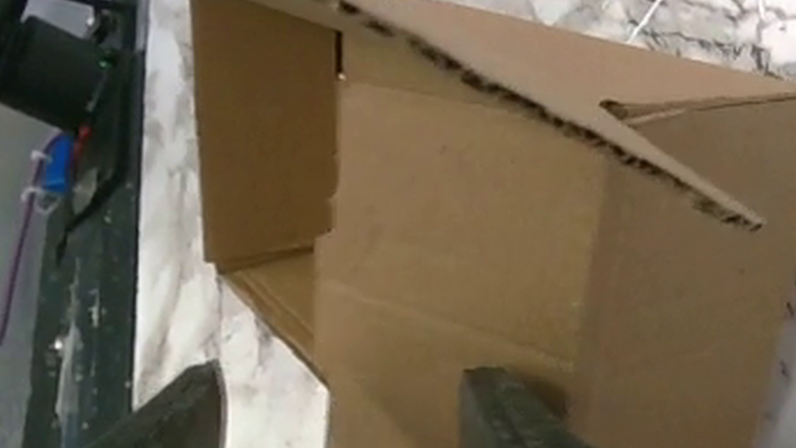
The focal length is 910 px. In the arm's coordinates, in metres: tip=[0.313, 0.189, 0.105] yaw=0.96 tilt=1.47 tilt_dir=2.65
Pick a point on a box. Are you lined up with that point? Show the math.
Box: pixel (448, 190)
Going straight down, the gripper lands at: (393, 399)
Error right in the picture: about 0.028 m
Error up in the picture: about 0.022 m
Picture right, in the arm's axes = (cos(yaw), sin(yaw)) = (cos(0.96), sin(0.96)) = (0.574, 0.819)
Picture up, in the arm's axes = (-sin(yaw), cos(yaw)) = (-0.819, 0.574)
Move = error right * picture right + error up * picture up = 0.028 * (0.574, 0.819) + 0.022 * (-0.819, 0.574) = (-0.002, 0.036) m
Target = tip + move = (0.313, 0.189) + (-0.002, 0.036) = (0.311, 0.225) m
Length of the move = sqrt((-0.002)^2 + 0.036^2) = 0.036 m
Lined up (within 0.02 m)? 0.036 >= 0.02, so no
